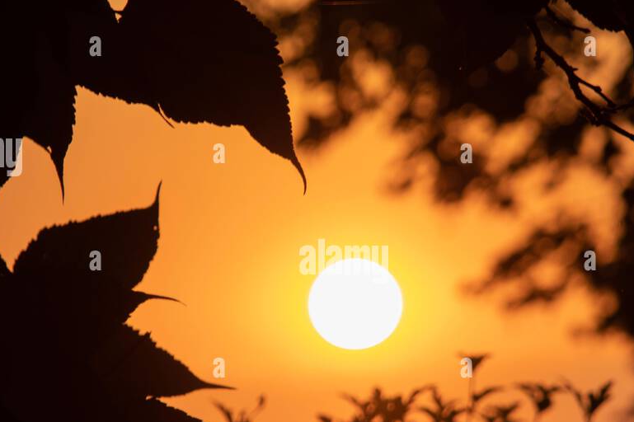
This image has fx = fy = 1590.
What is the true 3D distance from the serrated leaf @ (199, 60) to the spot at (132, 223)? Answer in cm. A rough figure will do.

14cm

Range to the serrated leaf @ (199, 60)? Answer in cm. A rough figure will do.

69cm

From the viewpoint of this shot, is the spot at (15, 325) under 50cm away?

no

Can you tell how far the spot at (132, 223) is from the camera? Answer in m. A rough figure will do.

0.80m

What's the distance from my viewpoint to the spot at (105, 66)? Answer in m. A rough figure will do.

0.69m

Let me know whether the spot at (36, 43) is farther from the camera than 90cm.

no

